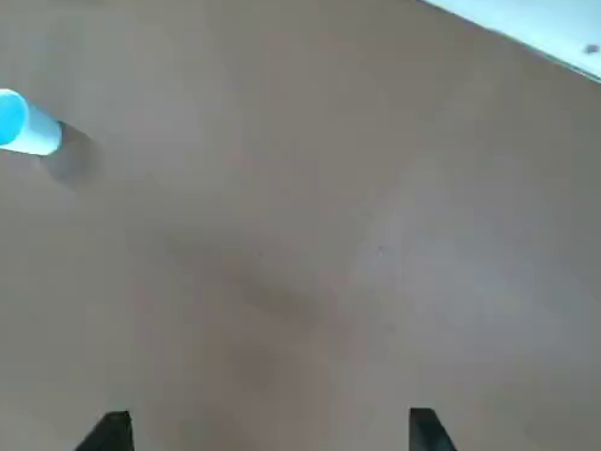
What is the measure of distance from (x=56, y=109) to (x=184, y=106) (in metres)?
0.200

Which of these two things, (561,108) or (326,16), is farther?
(326,16)

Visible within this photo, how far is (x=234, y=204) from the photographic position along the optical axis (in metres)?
0.631

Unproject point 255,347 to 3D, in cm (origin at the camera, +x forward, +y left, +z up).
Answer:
(60.6, 5.9, -15.9)

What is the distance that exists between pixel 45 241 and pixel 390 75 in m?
0.534

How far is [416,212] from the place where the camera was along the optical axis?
0.589 m

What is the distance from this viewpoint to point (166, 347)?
62.7 cm

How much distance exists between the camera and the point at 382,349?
579 mm

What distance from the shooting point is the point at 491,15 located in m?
0.599

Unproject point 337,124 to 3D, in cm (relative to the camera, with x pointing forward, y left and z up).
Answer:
(61.8, -4.8, 13.1)

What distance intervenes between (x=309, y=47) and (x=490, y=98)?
0.792 feet

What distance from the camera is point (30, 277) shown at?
0.672 meters

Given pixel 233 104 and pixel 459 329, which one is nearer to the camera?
pixel 459 329

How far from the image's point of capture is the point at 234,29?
656mm

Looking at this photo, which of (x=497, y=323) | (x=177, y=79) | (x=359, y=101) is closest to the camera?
(x=497, y=323)

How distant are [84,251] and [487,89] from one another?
0.582 m

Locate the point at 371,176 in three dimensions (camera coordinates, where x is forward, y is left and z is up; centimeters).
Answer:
(60.3, -9.0, 6.2)

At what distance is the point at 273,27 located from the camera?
646 mm

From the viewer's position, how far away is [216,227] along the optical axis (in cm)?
63.2

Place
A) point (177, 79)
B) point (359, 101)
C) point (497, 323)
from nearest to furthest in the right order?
point (497, 323) → point (359, 101) → point (177, 79)

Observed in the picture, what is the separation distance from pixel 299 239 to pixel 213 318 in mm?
156

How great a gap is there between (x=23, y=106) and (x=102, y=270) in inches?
9.62

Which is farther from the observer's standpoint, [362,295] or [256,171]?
[256,171]
